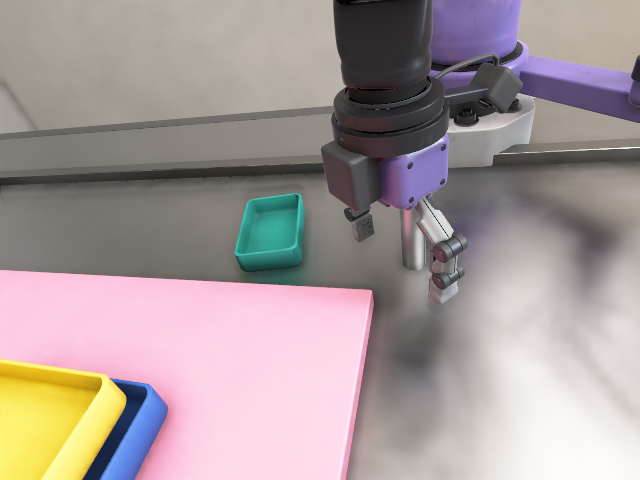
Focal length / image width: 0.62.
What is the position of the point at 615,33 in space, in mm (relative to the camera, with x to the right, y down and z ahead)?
(1141, -798, 1556)

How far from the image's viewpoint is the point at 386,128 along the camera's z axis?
0.708 ft

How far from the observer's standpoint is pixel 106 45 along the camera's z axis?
6.623 ft

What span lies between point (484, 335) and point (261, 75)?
1924mm

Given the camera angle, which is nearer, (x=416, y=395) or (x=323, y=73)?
(x=416, y=395)

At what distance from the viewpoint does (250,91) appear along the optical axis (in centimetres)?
202.6

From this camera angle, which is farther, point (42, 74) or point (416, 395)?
point (42, 74)

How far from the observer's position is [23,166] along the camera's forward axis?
0.677m

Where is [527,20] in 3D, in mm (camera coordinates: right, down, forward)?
(817, -864, 1587)

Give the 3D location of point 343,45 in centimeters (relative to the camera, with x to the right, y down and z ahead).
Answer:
(1.2, -10.3, 21.4)

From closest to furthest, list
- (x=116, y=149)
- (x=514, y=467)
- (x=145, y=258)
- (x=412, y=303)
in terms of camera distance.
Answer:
(x=514, y=467) → (x=412, y=303) → (x=145, y=258) → (x=116, y=149)

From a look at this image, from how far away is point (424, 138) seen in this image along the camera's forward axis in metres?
0.220

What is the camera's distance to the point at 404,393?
26.7 cm

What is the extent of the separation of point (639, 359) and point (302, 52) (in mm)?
1865

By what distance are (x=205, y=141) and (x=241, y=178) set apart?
5.90 inches

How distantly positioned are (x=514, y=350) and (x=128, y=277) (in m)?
0.332

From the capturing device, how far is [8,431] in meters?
0.239

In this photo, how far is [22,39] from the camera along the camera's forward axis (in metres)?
2.091

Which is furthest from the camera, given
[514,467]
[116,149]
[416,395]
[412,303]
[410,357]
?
[116,149]

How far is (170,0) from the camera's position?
1811 millimetres

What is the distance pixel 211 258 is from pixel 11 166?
1.708 feet

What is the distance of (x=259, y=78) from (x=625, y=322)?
6.429ft

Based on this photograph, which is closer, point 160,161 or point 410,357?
point 410,357
